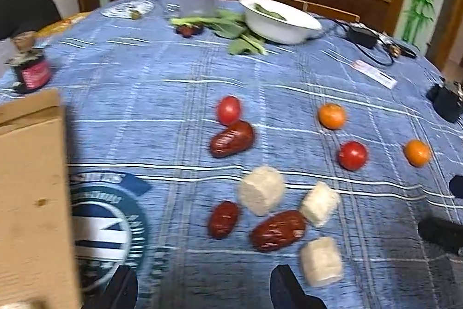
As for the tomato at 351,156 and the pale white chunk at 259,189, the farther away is the tomato.
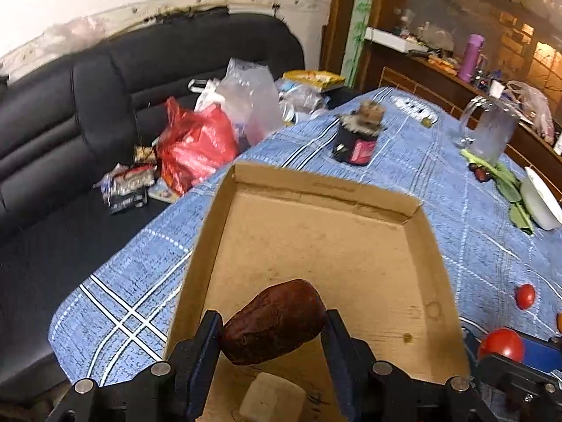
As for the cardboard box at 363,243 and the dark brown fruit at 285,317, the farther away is the cardboard box.
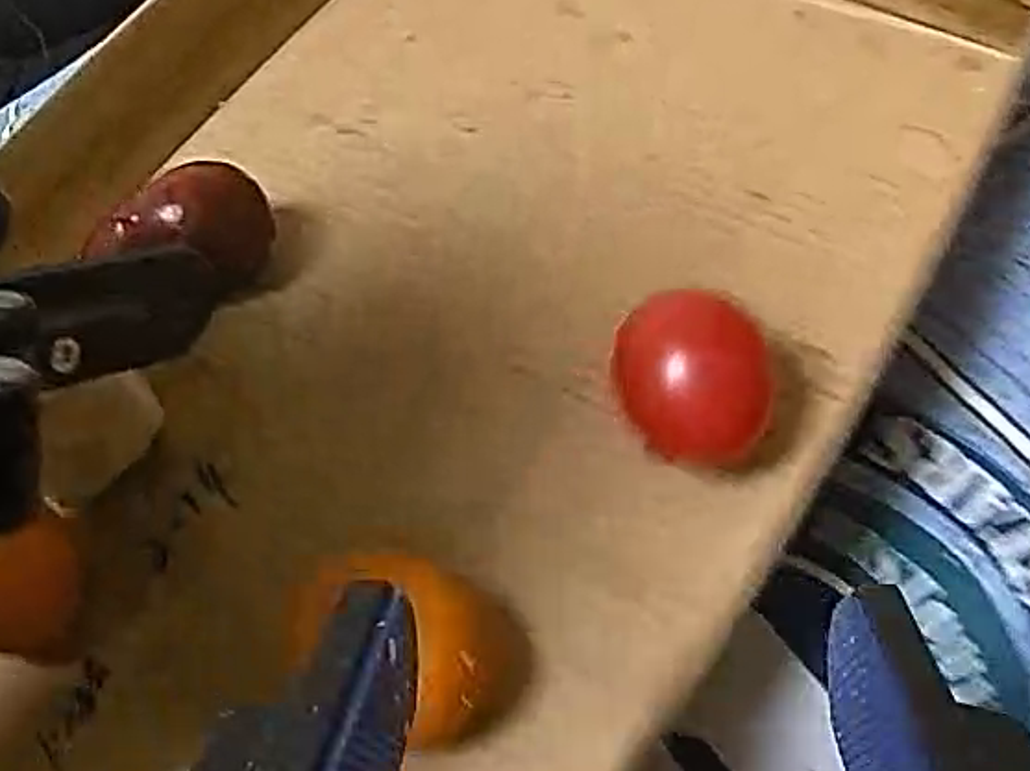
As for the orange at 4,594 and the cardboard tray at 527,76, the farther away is the cardboard tray.
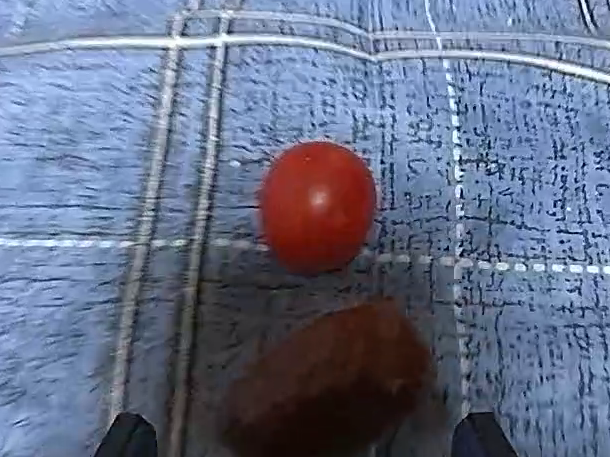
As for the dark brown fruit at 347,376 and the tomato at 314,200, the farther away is the tomato.
